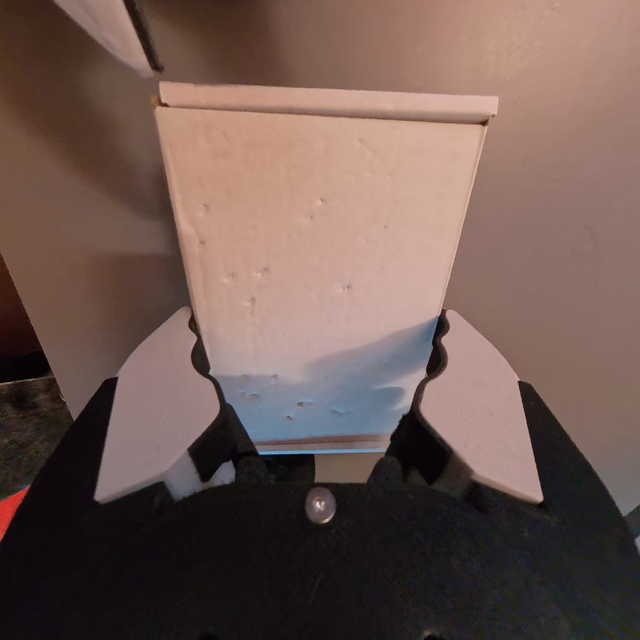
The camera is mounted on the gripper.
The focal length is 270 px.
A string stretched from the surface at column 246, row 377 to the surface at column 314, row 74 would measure 14.1 centimetres.
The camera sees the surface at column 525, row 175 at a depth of 14.0 centimetres.
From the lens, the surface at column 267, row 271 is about 10.2 centimetres away.
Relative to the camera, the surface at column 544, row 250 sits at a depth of 15.9 centimetres.
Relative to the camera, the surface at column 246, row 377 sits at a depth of 12.5 centimetres.
